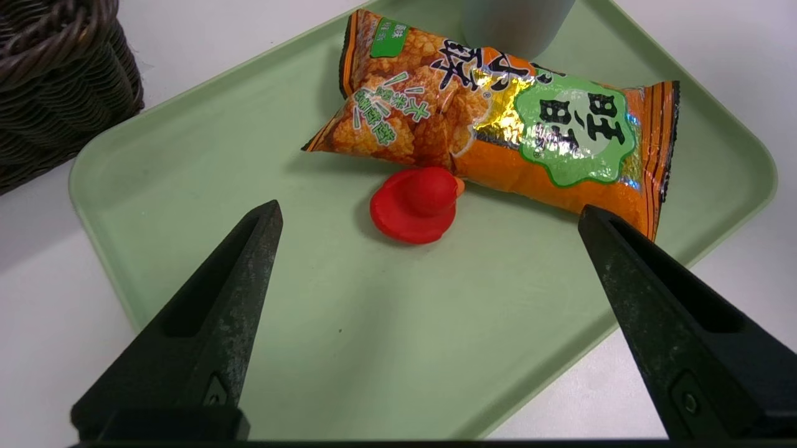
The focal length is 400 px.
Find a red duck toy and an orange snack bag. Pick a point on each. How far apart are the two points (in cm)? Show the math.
Red duck toy: at (415, 204), depth ≈ 21.7 cm
Orange snack bag: at (498, 124), depth ≈ 21.4 cm
Difference in the image plane ≈ 6.1 cm
Depth difference = 21.7 − 21.4 = 0.3 cm
Distance = √(difference in the image plane² + depth difference²) = √(6.1² + 0.3²) = 6.1 cm
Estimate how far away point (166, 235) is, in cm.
24.0
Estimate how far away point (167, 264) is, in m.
0.23
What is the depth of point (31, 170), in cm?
24.0
